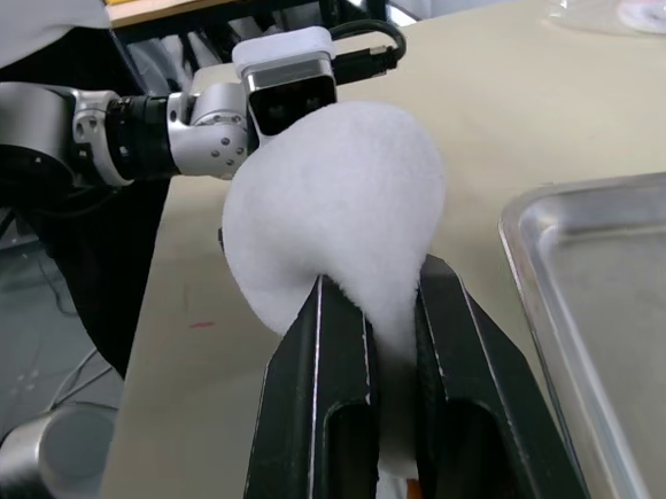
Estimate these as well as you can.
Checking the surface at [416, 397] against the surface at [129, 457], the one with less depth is the surface at [416, 397].
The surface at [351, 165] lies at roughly 8 centimetres from the camera.
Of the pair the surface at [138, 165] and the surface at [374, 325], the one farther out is the surface at [138, 165].
